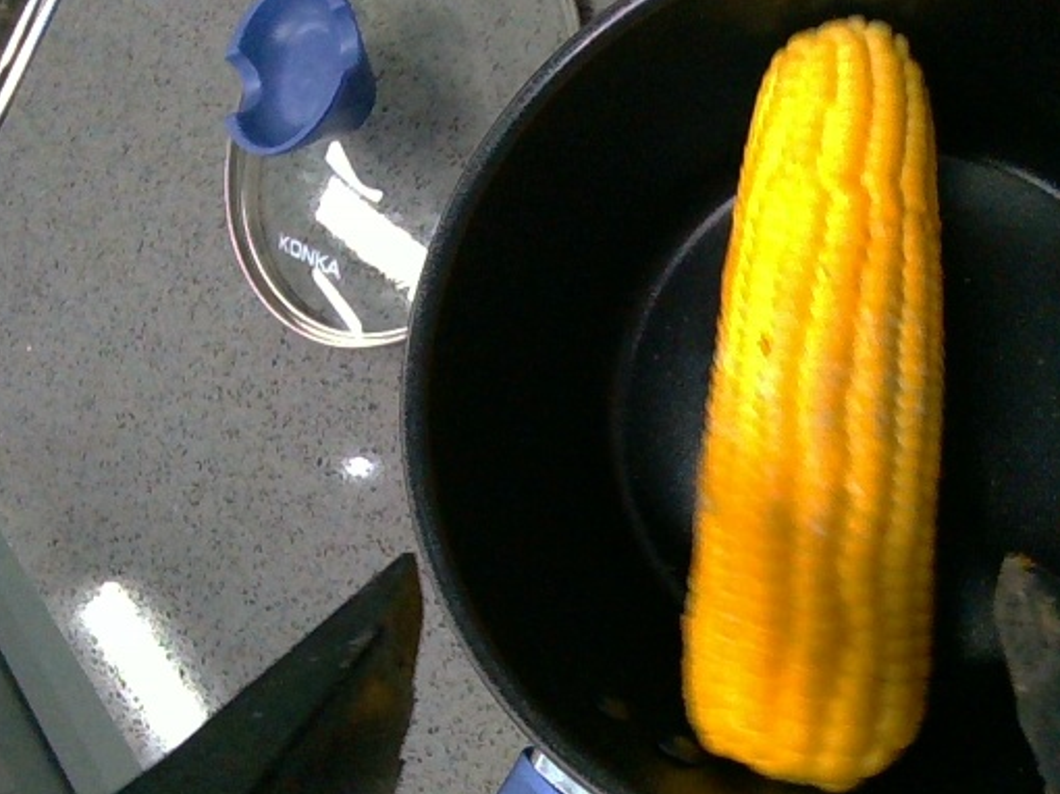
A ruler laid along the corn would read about 160 mm.
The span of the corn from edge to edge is 49 mm.
